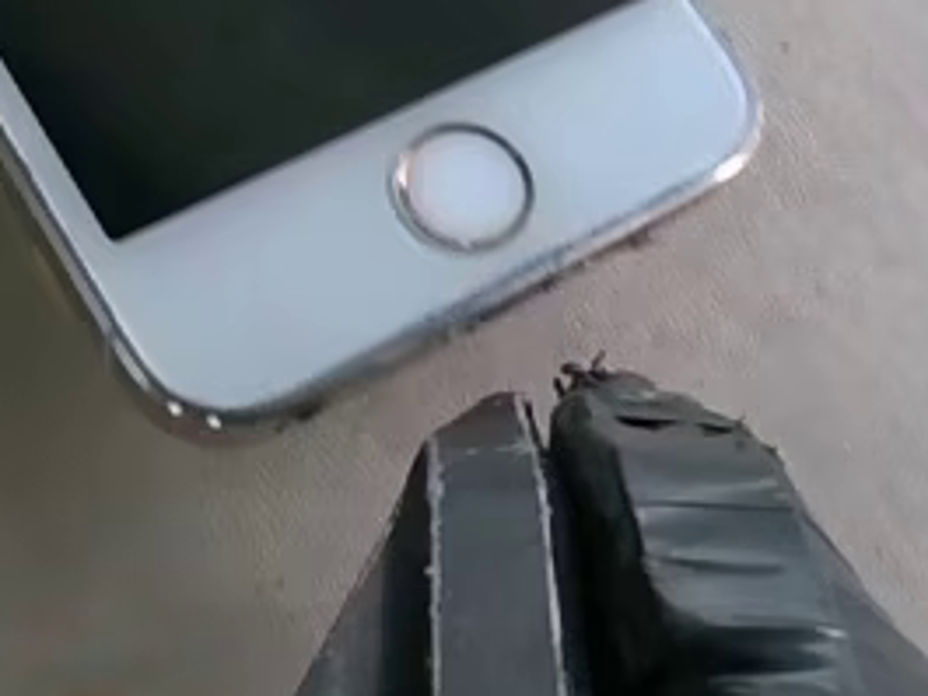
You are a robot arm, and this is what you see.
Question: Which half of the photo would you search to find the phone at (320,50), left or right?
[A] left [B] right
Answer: [A]

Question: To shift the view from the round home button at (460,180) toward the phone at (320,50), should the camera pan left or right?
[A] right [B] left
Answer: [B]

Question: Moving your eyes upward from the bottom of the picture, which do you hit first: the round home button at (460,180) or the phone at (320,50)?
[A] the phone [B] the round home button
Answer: [B]

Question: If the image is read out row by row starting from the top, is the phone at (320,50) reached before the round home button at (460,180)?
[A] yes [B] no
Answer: [A]

